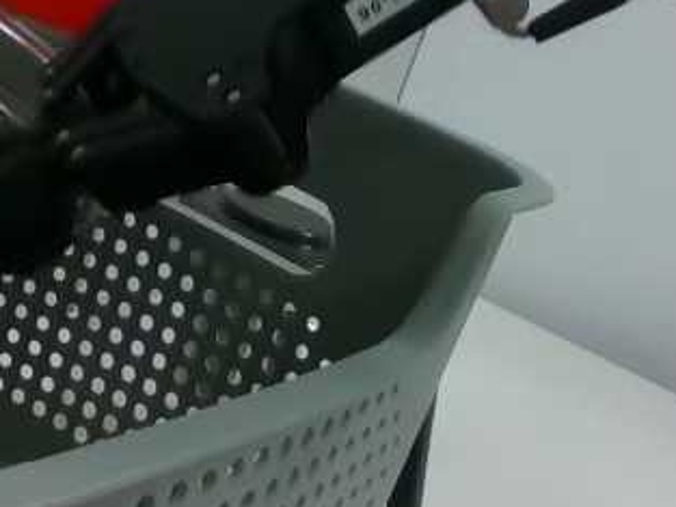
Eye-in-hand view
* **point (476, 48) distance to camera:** 38.7 inches.
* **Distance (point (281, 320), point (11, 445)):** 5.0 inches.
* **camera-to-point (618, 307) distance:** 38.5 inches.
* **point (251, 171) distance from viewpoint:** 13.7 inches.
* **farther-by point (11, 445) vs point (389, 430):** 5.5 inches.
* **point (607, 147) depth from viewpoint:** 37.9 inches.
